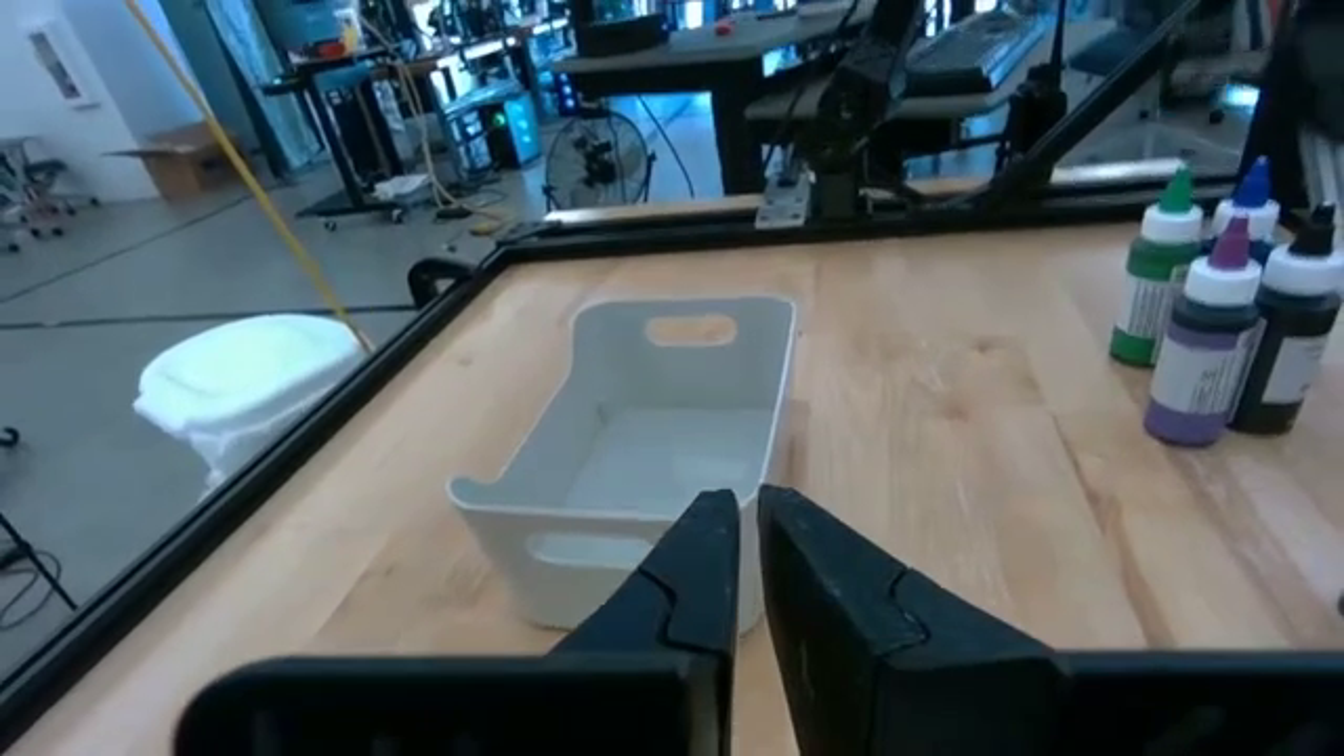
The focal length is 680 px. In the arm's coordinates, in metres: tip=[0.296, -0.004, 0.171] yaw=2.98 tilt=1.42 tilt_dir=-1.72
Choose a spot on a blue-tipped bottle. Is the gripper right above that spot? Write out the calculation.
Blue-tipped bottle: at (1248, 206)
Spot straight below the gripper: below the image
Error right in the image ≈ 0.290 m
Error up in the image ≈ 0.275 m
Image right, in the arm's axes = (cos(yaw), sin(yaw)) = (cos(2.98), sin(2.98)) = (-0.987, 0.161)
Image up, in the arm's axes = (-sin(yaw), cos(yaw)) = (-0.161, -0.987)
Move = error right × image right + error up × image up = 0.290 × (-0.987, 0.161) + 0.275 × (-0.161, -0.987) = (-0.331, -0.225) m
New position = tip + move = (0.296, -0.004) + (-0.331, -0.225) = (-0.035, -0.229) m
Distance to move = √((-0.331)² + (-0.225)²) = 0.400 m
Lined up (within 0.02 m)? 0.400 ≥ 0.02, so no
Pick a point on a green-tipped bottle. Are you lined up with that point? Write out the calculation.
Green-tipped bottle: at (1164, 250)
Spot straight below the gripper: below the image
Error right in the image ≈ 0.258 m
Error up in the image ≈ 0.286 m
Image right, in the arm's axes = (cos(yaw), sin(yaw)) = (cos(2.98), sin(2.98)) = (-0.987, 0.161)
Image up, in the arm's axes = (-sin(yaw), cos(yaw)) = (-0.161, -0.987)
Move = error right × image right + error up × image up = 0.258 × (-0.987, 0.161) + 0.286 × (-0.161, -0.987) = (-0.301, -0.241) m
New position = tip + move = (0.296, -0.004) + (-0.301, -0.241) = (-0.005, -0.245) m
Distance to move = √((-0.301)² + (-0.241)²) = 0.386 m
Lined up (within 0.02 m)? 0.386 ≥ 0.02, so no
